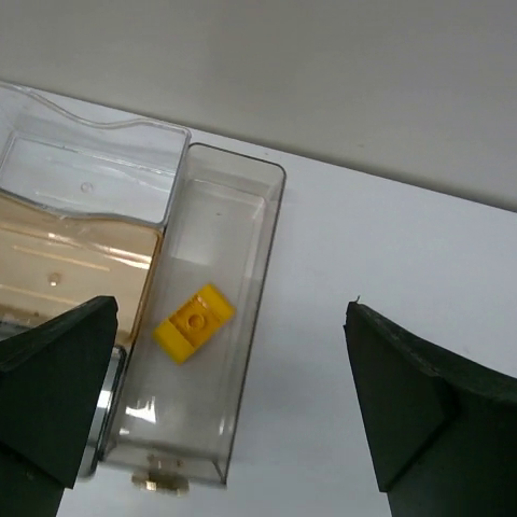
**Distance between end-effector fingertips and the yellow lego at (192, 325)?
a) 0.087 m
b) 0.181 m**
b)

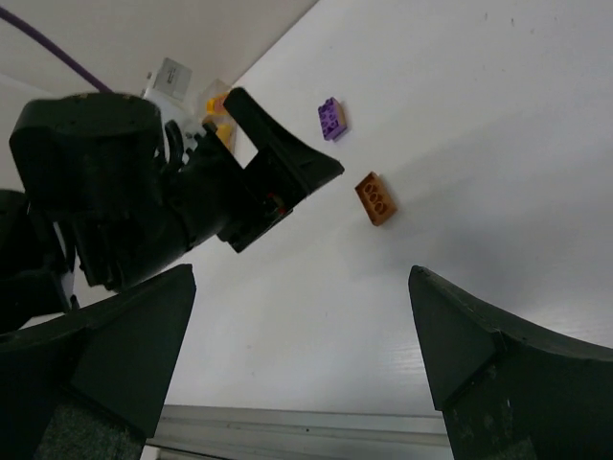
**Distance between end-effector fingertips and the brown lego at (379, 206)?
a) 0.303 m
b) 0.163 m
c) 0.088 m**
a)

